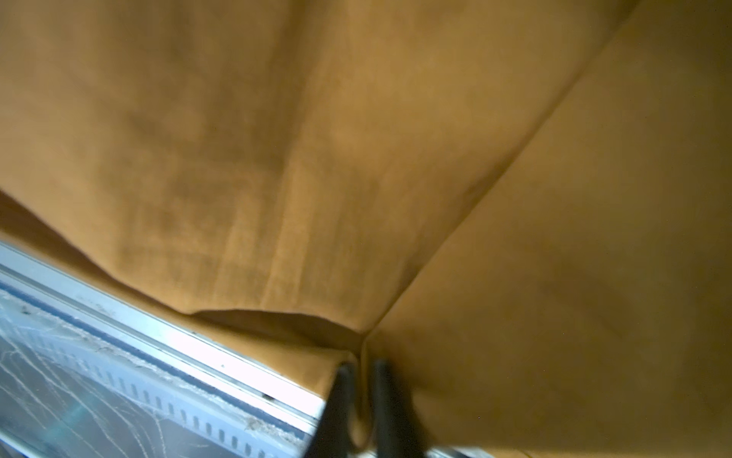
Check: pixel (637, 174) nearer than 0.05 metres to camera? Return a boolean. false
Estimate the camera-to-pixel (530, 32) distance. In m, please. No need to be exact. 0.06 metres
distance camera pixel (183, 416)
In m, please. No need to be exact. 0.20 metres
